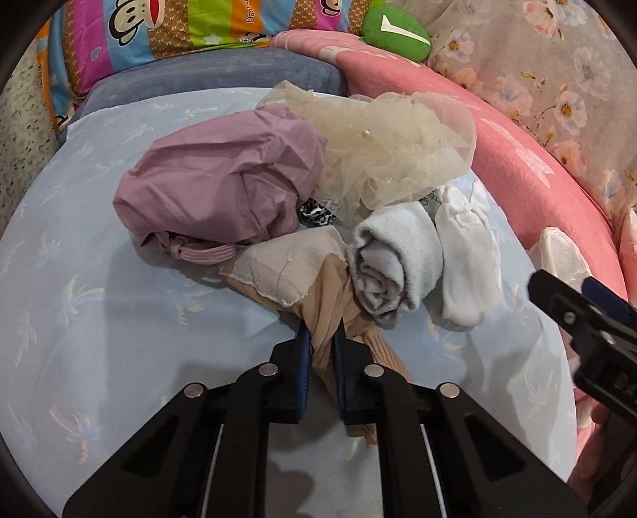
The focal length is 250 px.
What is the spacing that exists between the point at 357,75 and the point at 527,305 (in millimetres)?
648

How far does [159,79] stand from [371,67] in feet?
1.671

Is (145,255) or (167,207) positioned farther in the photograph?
(145,255)

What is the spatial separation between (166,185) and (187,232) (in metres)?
0.024

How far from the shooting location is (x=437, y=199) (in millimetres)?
132

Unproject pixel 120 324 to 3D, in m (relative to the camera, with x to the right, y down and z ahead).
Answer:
(-0.116, 0.036, 0.100)

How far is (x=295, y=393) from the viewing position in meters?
0.070

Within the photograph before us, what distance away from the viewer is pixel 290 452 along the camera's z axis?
3.51 inches

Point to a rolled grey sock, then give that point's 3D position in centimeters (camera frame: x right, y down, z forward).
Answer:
(394, 263), at (3.3, 0.1, 11.1)

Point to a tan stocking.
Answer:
[322, 315]

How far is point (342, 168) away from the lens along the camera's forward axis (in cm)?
13.4

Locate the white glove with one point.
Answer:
(469, 255)

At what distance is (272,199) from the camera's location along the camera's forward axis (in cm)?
10.8

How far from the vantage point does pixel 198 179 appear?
0.088 metres

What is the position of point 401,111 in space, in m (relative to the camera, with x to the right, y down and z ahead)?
(0.046, -0.088, 0.121)

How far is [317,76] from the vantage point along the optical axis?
1.741 feet

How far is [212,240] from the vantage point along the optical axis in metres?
0.110

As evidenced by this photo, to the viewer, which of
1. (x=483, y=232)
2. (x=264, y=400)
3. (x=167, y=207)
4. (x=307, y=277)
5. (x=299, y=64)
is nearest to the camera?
(x=264, y=400)

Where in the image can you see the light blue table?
[99, 338]

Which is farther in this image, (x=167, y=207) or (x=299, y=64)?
(x=299, y=64)

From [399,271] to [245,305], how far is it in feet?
0.270
